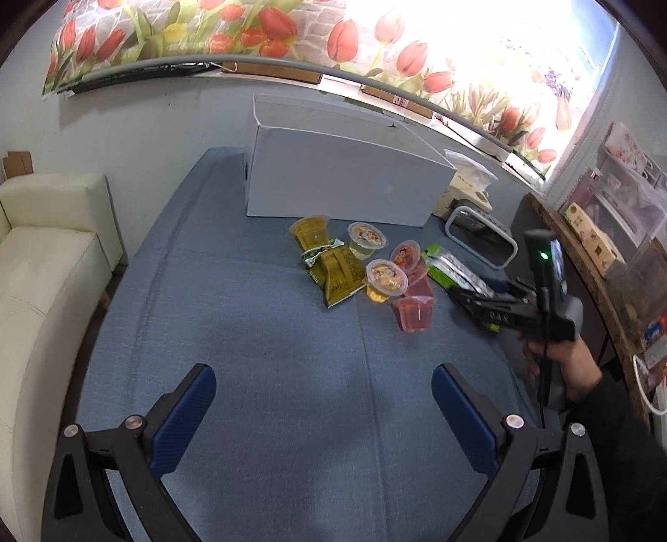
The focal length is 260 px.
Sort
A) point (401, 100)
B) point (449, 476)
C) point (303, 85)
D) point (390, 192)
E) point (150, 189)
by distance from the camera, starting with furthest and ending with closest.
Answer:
point (401, 100)
point (150, 189)
point (303, 85)
point (390, 192)
point (449, 476)

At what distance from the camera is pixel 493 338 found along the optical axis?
0.993 ft

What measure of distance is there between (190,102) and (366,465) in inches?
26.95

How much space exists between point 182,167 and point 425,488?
2.451 feet

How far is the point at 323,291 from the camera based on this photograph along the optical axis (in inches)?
10.46

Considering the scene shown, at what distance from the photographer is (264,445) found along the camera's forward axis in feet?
0.511

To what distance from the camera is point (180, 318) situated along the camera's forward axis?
20.1 centimetres

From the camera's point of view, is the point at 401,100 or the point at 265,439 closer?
the point at 265,439

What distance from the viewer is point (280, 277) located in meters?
0.266

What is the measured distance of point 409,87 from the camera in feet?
1.489

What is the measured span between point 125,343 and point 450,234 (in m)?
0.482

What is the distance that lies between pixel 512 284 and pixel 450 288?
100mm

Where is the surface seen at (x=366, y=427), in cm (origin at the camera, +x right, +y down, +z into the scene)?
(2.8, 12.7, 18.7)

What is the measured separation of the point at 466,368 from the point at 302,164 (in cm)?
29.6

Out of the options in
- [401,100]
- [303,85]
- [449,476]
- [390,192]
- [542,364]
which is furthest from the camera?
[401,100]

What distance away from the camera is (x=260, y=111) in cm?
38.1

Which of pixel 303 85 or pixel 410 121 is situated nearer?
pixel 303 85

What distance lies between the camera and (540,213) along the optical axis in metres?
0.578

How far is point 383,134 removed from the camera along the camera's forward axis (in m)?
0.478

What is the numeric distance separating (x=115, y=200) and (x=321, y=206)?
0.687 metres

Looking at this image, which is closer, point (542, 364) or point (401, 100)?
point (542, 364)

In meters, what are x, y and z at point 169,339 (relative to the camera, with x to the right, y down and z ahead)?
(-0.137, 0.055, 0.184)

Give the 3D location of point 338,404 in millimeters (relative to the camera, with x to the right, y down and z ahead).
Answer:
(5, 108, 195)
